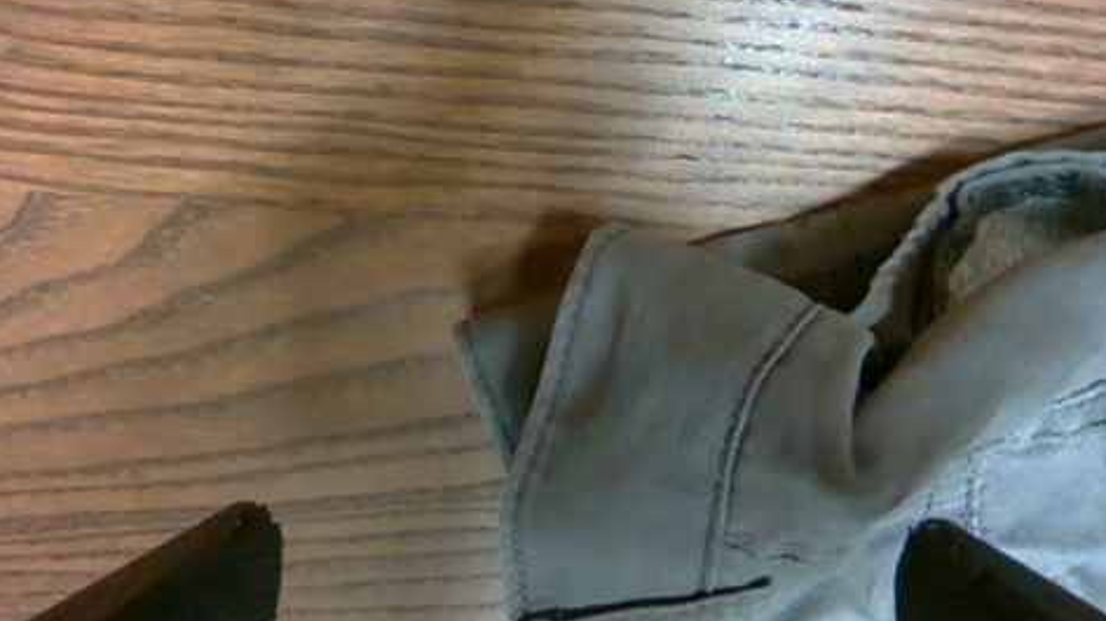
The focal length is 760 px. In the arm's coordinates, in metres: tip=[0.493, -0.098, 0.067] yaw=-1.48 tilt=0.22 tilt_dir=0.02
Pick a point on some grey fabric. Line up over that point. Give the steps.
Grey fabric: pixel (1018, 355)
Where the gripper would land: (586, 403)
Gap right in the image ≈ 0.078 m
Gap up in the image ≈ 0.010 m
Image right, in the arm's axes = (cos(yaw), sin(yaw)) = (cos(-1.48), sin(-1.48)) = (0.091, -0.996)
Image up, in the arm's axes = (-sin(yaw), cos(yaw)) = (0.996, 0.091)
Move = gap right × image right + gap up × image up = 0.078 × (0.091, -0.996) + 0.010 × (0.996, 0.091) = (0.017, -0.077) m
New position = tip + move = (0.493, -0.098) + (0.017, -0.077) = (0.510, -0.175) m
Length of the move = √(0.017² + (-0.077)²) = 0.079 m
Lined up to begin with (within 0.02 m)? 0.079 ≥ 0.02, so no
